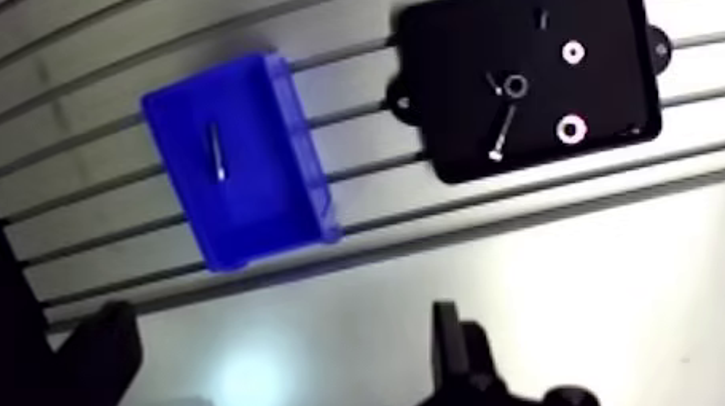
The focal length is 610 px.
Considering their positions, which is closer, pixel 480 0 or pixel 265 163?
pixel 480 0

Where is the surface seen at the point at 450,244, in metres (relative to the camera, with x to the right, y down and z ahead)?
(0.076, 0.036, 0.528)

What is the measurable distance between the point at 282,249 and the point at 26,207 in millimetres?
283

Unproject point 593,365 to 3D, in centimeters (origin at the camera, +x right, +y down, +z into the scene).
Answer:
(22.8, 15.9, 55.9)

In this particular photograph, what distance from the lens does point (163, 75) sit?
0.502m

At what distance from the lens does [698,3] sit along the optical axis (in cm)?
44.7

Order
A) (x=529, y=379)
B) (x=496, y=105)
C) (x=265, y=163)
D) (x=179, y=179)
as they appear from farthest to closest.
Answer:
(x=529, y=379), (x=265, y=163), (x=496, y=105), (x=179, y=179)

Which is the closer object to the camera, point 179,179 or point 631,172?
point 179,179

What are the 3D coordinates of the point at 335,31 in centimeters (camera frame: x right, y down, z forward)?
(-2.2, -13.9, 48.1)

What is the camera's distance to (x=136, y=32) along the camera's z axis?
1.606ft

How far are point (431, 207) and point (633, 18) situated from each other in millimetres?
240

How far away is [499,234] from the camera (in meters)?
0.522

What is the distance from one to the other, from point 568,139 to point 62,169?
46.2 cm

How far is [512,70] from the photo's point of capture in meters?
0.478

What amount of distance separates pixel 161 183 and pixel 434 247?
0.825 ft

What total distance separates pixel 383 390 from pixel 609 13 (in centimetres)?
40.7

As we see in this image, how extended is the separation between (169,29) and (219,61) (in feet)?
0.174

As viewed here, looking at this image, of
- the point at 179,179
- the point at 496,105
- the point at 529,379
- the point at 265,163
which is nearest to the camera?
the point at 179,179

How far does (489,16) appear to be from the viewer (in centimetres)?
46.5

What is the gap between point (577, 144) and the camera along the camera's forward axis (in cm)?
49.2

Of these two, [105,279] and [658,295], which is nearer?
[658,295]

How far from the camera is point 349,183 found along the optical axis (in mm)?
525

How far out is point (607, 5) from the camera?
0.454 metres
